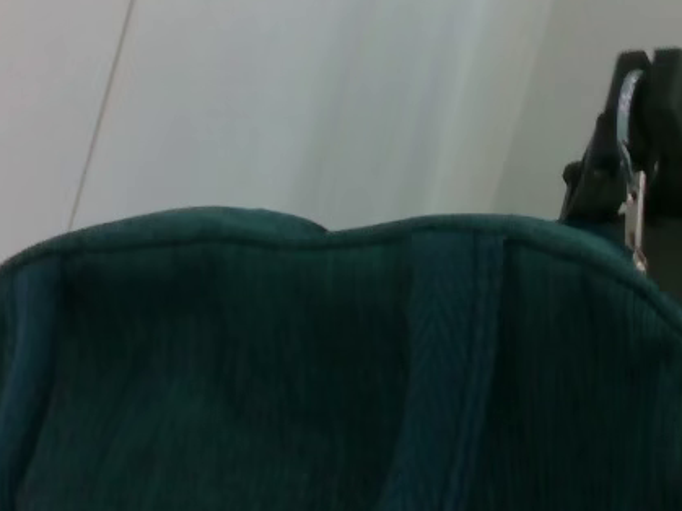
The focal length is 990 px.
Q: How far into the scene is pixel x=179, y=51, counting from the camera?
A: Approximately 66.2 cm.
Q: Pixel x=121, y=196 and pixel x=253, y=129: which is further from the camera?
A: Pixel x=253, y=129 is deeper.
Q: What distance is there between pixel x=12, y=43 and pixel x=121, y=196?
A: Looks like 14.5 cm.
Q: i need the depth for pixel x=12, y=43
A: That's 52.5 cm.
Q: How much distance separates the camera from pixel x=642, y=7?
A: 153.9 cm.
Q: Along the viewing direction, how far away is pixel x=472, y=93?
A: Around 128.5 cm.
